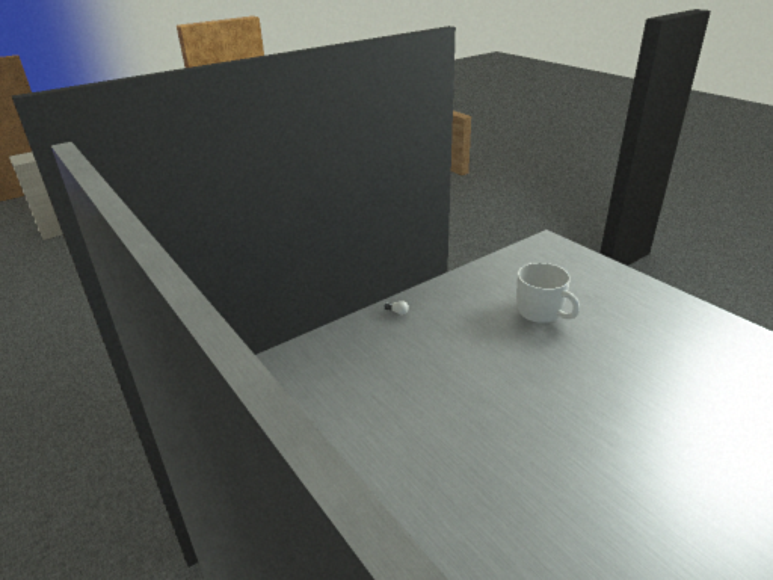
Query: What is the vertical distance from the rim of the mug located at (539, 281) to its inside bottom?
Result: 6.3 cm
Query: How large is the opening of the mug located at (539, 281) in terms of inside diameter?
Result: 7.7 cm
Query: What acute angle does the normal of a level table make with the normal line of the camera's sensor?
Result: 57°
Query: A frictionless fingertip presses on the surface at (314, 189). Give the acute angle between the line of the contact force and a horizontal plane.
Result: 0°
